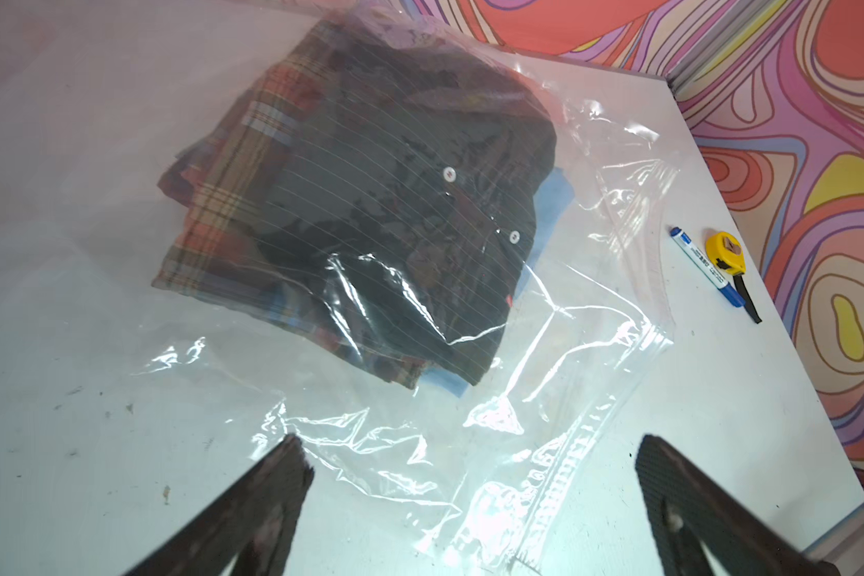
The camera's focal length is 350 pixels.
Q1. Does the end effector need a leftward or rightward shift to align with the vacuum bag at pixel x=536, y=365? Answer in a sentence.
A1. I'm going with right.

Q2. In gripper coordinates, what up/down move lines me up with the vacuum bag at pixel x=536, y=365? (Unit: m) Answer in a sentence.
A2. Go 0.172 metres down.

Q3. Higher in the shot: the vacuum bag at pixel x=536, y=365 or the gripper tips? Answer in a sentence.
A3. In the shot, the vacuum bag at pixel x=536, y=365 appears higher than the gripper tips.

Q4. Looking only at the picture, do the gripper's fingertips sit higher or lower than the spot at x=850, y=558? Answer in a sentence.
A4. The gripper's fingertips are higher in the picture.

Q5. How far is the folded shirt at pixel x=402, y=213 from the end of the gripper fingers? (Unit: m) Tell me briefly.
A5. roughly 0.191 metres

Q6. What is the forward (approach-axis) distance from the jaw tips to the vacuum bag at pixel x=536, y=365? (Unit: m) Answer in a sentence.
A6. It's 0.221 metres.

